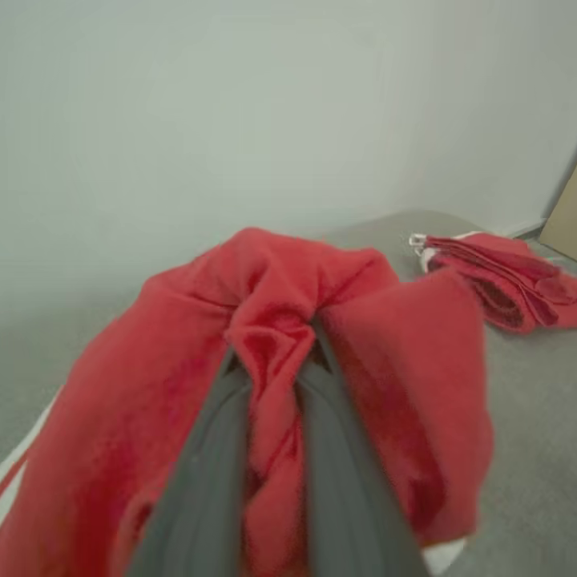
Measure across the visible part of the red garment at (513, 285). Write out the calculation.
Actual span: about 6.9 cm
Opposite edges: (493, 322), (532, 251)
Span in pixels = sqrt((532 - 493)^2 + (322 - 251)^2) = 81 px
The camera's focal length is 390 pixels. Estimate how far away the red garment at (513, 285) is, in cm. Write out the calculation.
Distance from the camera = focal length * actual span / span in pixels = 390 * 6.9 / 81 = 33.2 cm
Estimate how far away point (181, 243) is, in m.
0.530
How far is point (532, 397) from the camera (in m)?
0.291
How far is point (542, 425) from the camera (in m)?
0.272
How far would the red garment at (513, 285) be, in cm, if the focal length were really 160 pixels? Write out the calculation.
Distance from the camera = focal length * actual span / span in pixels = 160 * 6.9 / 81 = 13.6 cm
